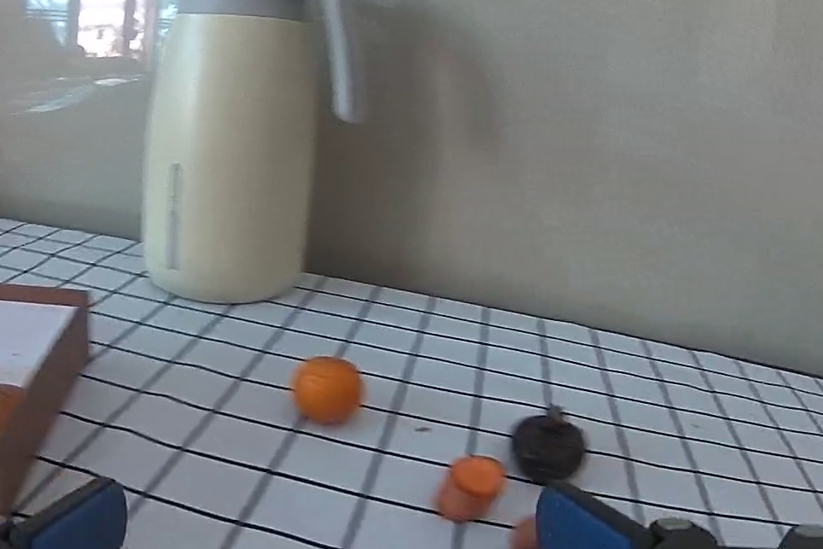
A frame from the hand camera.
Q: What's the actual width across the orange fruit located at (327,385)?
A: 39 mm
